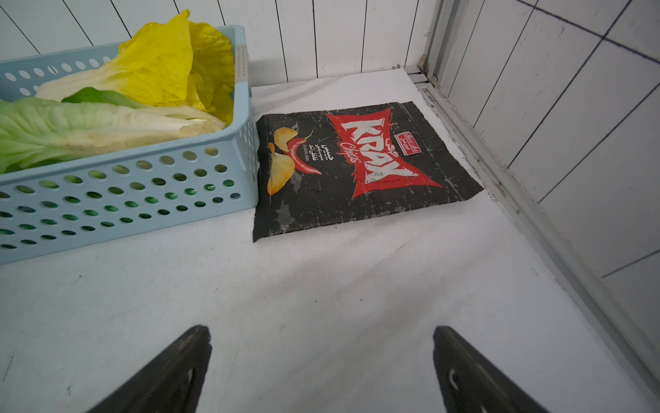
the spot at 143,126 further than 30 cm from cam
No

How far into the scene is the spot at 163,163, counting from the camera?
15.9 cm

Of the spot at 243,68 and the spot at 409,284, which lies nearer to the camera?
The spot at 409,284

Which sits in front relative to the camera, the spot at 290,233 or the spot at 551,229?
The spot at 290,233

